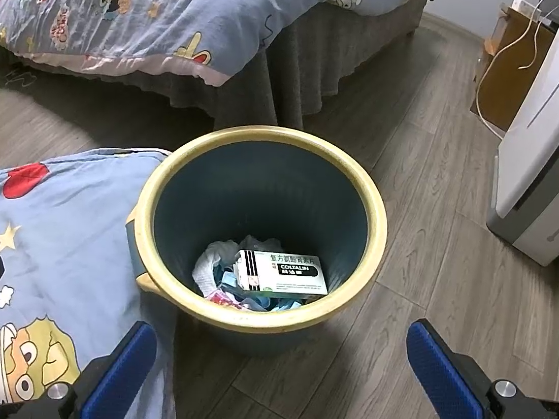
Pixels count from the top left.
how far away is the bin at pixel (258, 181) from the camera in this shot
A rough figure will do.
43 centimetres
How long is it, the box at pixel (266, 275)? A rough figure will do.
14 centimetres
